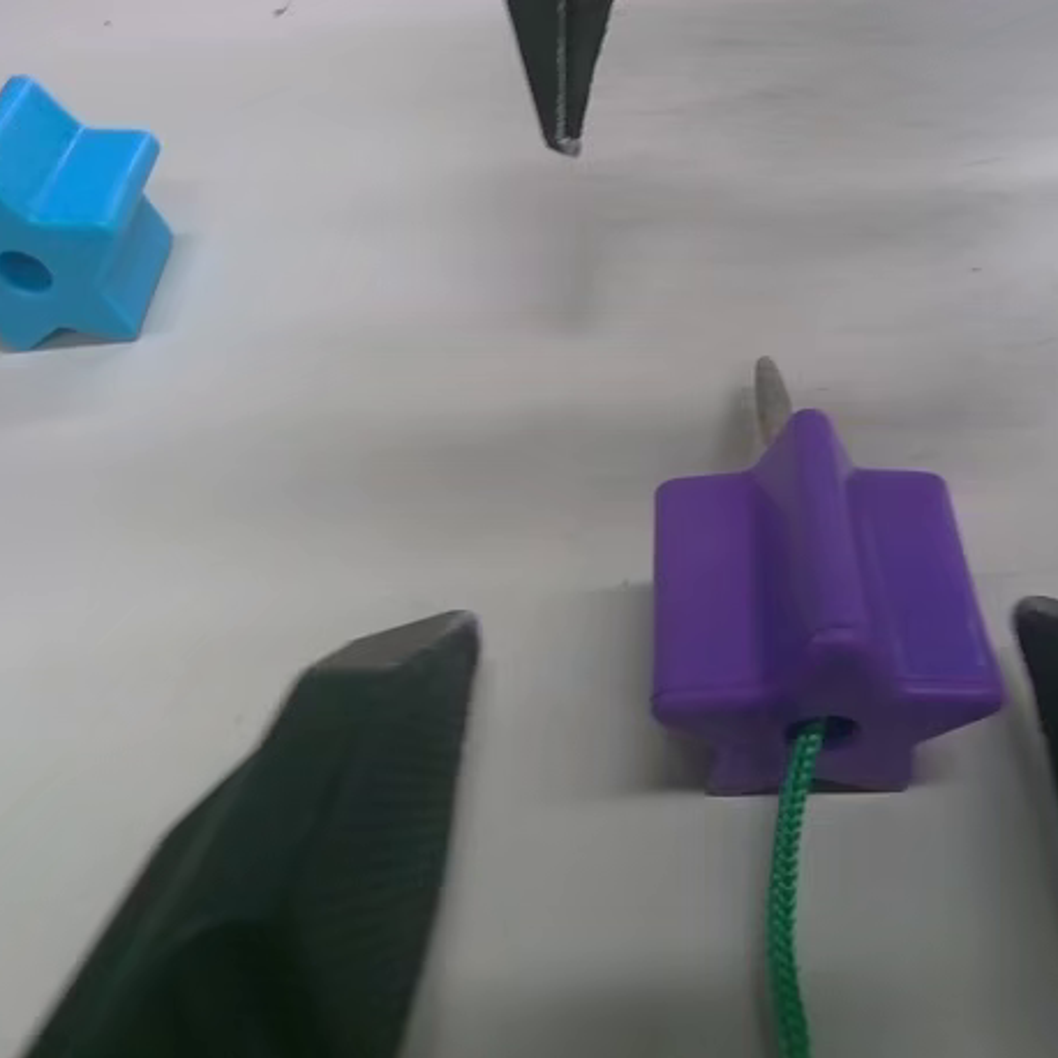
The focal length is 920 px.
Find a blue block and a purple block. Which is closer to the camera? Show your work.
Blue block: pixel (45, 225), depth ≈ 13.6 cm
Purple block: pixel (814, 599), depth ≈ 7.8 cm
Compare the depths: 7.8 < 13.6
Closer to the camera: purple block
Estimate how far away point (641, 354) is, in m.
0.144
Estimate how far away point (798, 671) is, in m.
0.078
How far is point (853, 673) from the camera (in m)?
0.077
